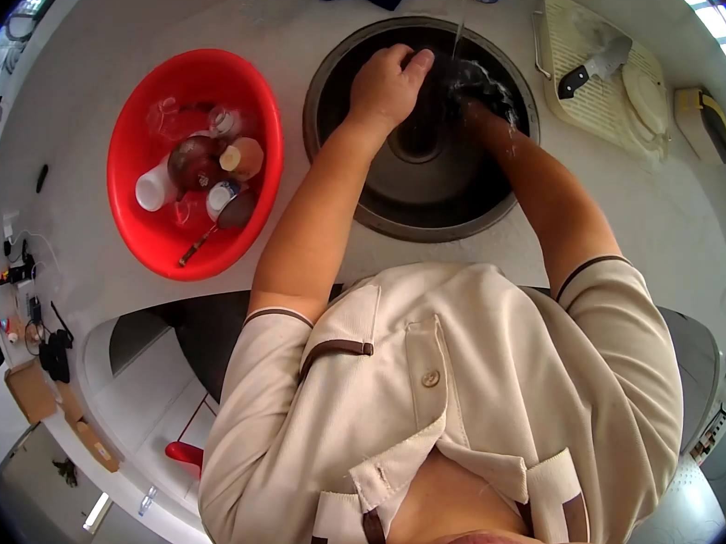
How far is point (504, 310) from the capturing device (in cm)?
19.5

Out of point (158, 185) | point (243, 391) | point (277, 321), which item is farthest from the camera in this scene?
point (158, 185)

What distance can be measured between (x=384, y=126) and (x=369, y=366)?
21.3cm

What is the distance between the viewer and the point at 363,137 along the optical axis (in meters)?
0.24

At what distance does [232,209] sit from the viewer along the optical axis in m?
0.35

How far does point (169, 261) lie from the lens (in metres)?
0.33

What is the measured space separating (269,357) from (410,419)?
0.393 feet

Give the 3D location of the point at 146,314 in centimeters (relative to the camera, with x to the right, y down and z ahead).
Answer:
(-142.8, 28.5, 147.4)

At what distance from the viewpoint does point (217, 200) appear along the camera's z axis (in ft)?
1.11

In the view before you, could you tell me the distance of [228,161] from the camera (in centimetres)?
31.9

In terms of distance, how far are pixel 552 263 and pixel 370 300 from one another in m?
0.20

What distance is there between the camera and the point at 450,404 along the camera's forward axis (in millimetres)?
155

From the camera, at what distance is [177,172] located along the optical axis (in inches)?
11.74

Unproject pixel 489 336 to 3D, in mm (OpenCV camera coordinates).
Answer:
(87, 45, 180)

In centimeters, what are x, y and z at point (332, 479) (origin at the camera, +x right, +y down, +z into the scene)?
(-1.9, 12.5, 13.8)

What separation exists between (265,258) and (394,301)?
5.33 inches

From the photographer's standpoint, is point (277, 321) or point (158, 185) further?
point (158, 185)

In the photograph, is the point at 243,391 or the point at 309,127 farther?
the point at 309,127

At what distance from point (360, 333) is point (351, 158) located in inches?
6.14

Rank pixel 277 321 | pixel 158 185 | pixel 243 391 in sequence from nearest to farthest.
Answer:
pixel 243 391
pixel 277 321
pixel 158 185

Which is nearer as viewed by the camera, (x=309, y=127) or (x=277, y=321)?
(x=277, y=321)

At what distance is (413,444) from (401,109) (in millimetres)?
278

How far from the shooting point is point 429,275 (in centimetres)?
30.6
